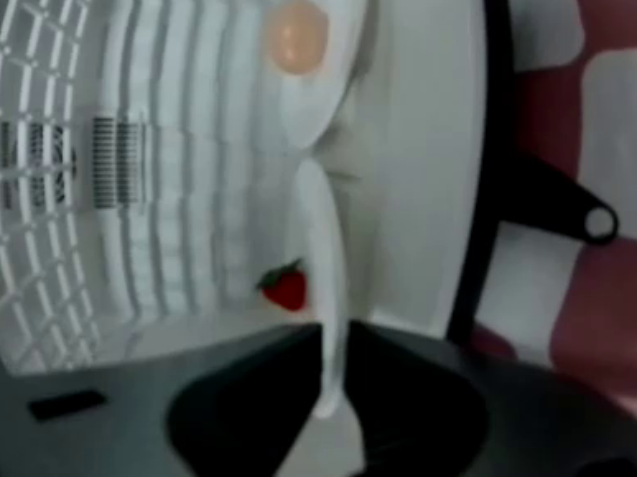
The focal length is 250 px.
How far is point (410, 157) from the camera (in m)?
0.095
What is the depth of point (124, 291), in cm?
21.0
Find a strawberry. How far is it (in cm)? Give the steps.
Position in the image: (282, 285)
Edge pixels: (276, 268), (294, 310)
Apparent size = √((294 − 276)² + (310 − 268)²) = 46 px
Actual size ≈ 3.6 cm
Distance from the camera = focal length × actual size / apparent size = 250 × 3.6 / 46 = 19.6 cm
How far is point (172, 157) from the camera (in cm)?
21.1
